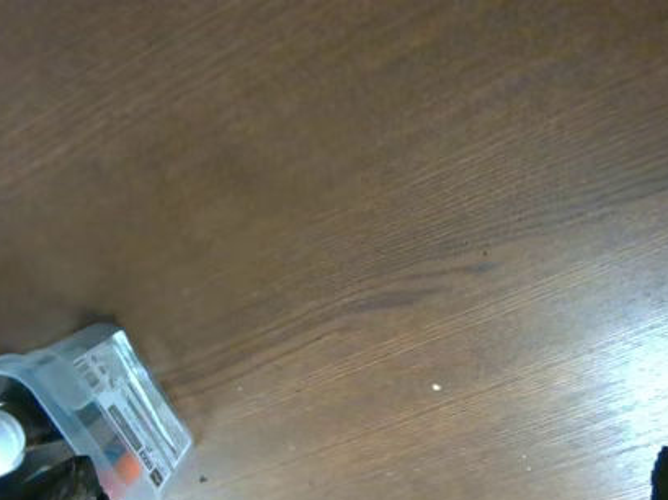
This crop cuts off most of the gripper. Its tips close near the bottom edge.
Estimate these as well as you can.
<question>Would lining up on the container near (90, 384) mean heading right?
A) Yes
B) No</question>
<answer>B</answer>
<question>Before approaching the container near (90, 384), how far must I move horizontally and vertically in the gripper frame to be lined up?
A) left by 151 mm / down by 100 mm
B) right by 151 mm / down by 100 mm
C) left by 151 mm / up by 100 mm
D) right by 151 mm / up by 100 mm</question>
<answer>A</answer>
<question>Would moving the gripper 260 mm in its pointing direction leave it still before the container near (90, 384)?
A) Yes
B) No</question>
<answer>B</answer>
